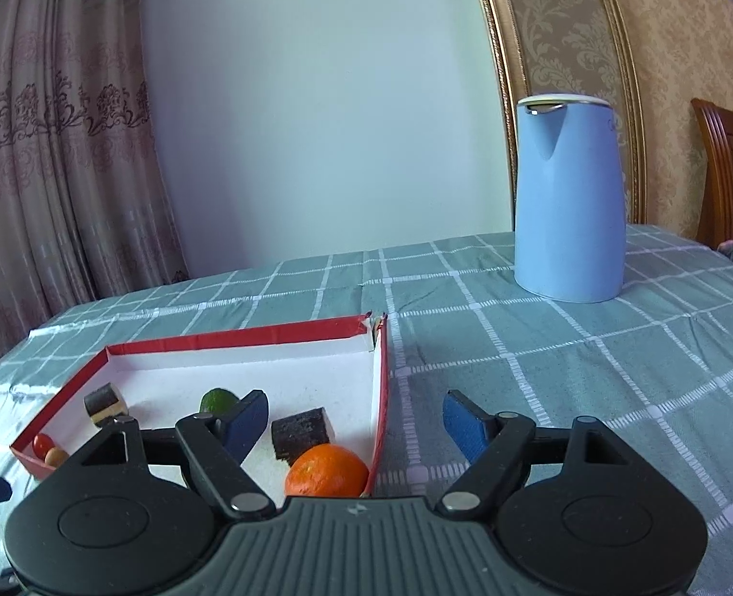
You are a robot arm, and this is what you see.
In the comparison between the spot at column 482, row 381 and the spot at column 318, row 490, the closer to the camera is the spot at column 318, row 490.
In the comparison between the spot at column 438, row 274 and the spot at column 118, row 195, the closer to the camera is the spot at column 438, row 274.
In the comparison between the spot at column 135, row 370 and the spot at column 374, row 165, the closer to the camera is the spot at column 135, row 370.
